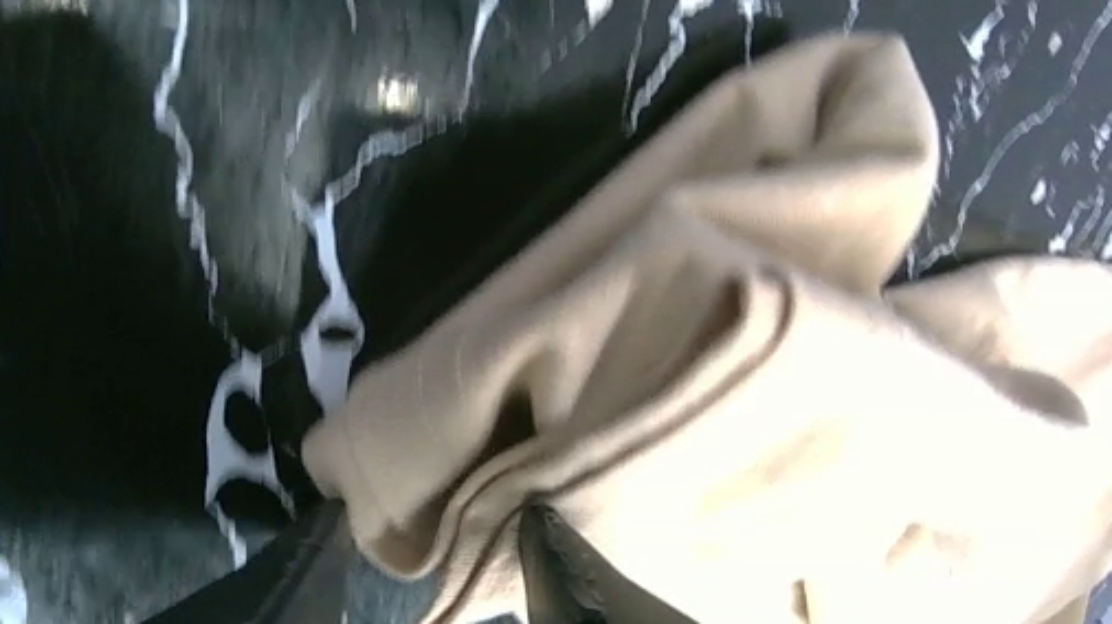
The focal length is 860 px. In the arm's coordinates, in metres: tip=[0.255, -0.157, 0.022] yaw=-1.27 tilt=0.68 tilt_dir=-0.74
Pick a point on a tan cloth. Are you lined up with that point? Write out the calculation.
Tan cloth: pixel (866, 480)
Where the gripper would land if it went straight down: (431, 532)
Gap right in the picture ≈ 0.081 m
Gap up in the picture ≈ -0.001 m
Picture right, in the arm's axes = (cos(yaw), sin(yaw)) = (cos(-1.27), sin(-1.27)) = (0.296, -0.955)
Picture up, in the arm's axes = (-sin(yaw), cos(yaw)) = (0.955, 0.296)
Move = gap right · picture right + gap up · picture up = 0.081 · (0.296, -0.955) + (-0.001) · (0.955, 0.296) = (0.023, -0.078) m
New position = tip + move = (0.255, -0.157) + (0.023, -0.078) = (0.278, -0.235) m
Length of the move = √(0.023² + (-0.078)²) = 0.081 m
Lined up (within 0.02 m)? 0.081 ≥ 0.02, so no
